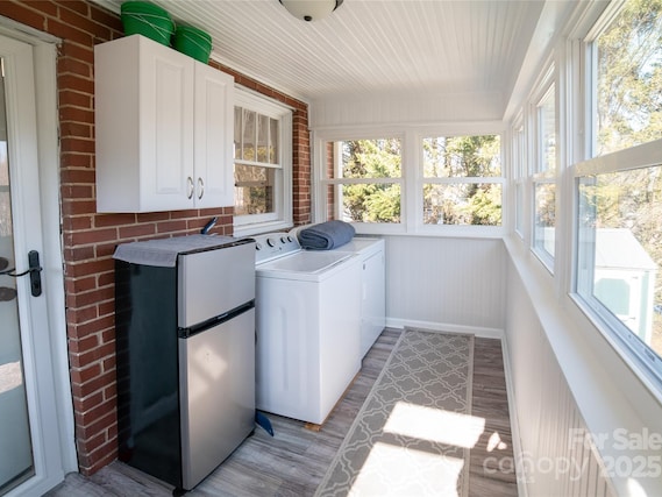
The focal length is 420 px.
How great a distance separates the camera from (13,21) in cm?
161

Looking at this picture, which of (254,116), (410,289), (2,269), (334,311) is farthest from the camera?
(410,289)

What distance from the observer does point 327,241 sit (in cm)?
344

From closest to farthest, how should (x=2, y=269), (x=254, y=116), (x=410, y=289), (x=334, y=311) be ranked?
(x=2, y=269) < (x=334, y=311) < (x=254, y=116) < (x=410, y=289)

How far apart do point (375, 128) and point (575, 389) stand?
3.59 meters

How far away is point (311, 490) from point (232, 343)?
79cm

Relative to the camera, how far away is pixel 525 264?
270 centimetres

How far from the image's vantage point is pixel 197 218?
2705 millimetres

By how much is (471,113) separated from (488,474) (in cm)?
304

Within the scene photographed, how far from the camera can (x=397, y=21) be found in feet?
7.57

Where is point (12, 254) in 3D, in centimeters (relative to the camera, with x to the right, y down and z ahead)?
(-142, 3, 180)

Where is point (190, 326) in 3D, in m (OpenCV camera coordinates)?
(-0.64, 0.35, 1.87)

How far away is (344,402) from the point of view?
278 cm

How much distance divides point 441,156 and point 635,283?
128 inches

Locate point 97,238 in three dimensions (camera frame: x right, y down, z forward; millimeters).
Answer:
(-1140, -51, 1990)

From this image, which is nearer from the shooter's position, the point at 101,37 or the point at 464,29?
the point at 101,37

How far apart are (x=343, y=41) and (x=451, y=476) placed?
8.26ft

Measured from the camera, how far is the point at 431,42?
2.64m

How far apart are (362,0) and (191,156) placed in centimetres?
118

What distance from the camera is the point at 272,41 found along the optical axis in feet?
8.47

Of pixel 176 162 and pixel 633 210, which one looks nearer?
pixel 633 210

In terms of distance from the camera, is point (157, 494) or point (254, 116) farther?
point (254, 116)

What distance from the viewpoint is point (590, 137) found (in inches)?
60.8
